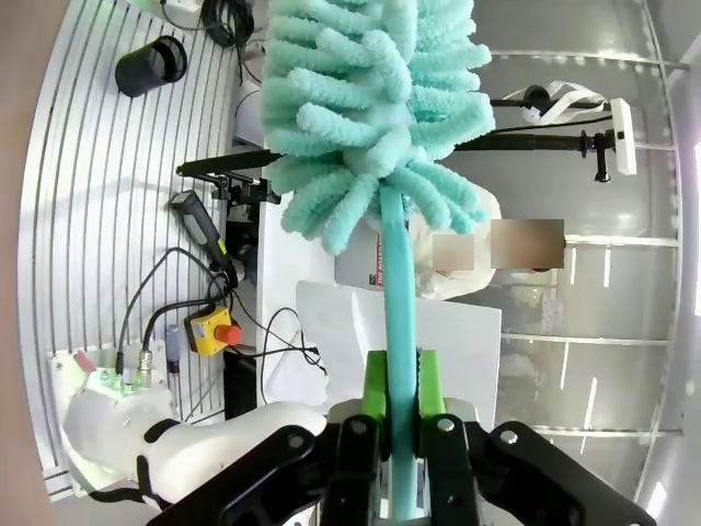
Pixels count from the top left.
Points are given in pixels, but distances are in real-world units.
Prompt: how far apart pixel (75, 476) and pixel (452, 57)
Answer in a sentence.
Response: Pixel (75, 476) and pixel (452, 57) sit about 709 mm from each other.

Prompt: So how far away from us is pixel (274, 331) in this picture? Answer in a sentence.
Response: From the viewpoint of this photo, pixel (274, 331) is 823 mm away.

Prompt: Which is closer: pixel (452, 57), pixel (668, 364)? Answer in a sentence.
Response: Between pixel (452, 57) and pixel (668, 364), the one more in the foreground is pixel (452, 57).

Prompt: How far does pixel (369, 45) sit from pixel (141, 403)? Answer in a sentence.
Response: The distance separating pixel (141, 403) and pixel (369, 45) is roughly 562 mm.

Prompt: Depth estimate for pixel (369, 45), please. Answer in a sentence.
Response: Pixel (369, 45) sits 106 mm from the camera.

